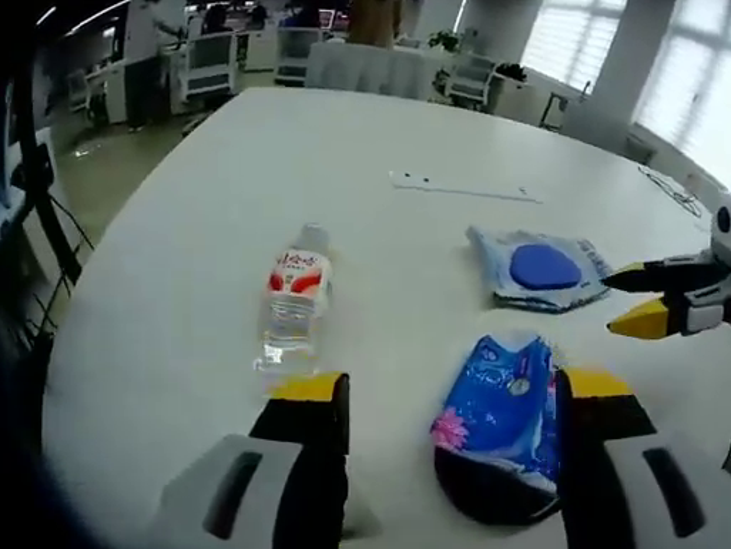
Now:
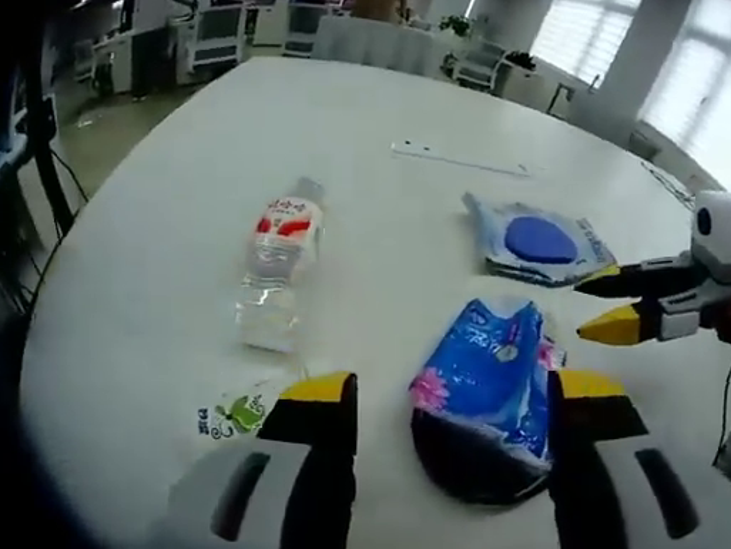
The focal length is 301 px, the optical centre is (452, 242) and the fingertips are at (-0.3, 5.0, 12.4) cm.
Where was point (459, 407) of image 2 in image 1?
[477, 445]
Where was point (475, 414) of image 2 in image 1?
[492, 449]
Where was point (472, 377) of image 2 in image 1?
[487, 413]
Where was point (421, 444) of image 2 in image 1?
[444, 481]
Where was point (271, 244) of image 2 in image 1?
[285, 302]
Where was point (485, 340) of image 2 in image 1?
[497, 375]
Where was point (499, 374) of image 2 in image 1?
[512, 408]
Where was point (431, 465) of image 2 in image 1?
[455, 499]
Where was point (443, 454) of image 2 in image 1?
[466, 489]
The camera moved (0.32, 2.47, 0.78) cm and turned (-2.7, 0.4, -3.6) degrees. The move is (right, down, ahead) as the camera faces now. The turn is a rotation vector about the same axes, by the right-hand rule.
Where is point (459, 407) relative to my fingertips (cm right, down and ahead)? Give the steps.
Match in image 1: (477, 445)
Lens distortion: too large to triangulate
Estimated depth ~ 15.6 cm
Right of the camera ~ 0.4 cm
Down from the camera ~ 9.6 cm
From the fingertips = (right, down, depth) - fingertips = (0.4, 9.6, 15.6) - (-0.3, 5.0, 12.4) = (0.7, 4.6, 3.2) cm
Would the fingertips close on that exact spot? no
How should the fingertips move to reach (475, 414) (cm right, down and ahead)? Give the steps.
Match in image 1: (492, 449)
Lens distortion: too large to triangulate
Estimated depth ~ 15.3 cm
Right of the camera ~ 1.3 cm
Down from the camera ~ 9.9 cm
From the fingertips = (right, down, depth) - fingertips = (1.3, 9.9, 15.3) - (-0.3, 5.0, 12.4) = (1.6, 4.9, 2.9) cm
Would the fingertips close on that exact spot? no
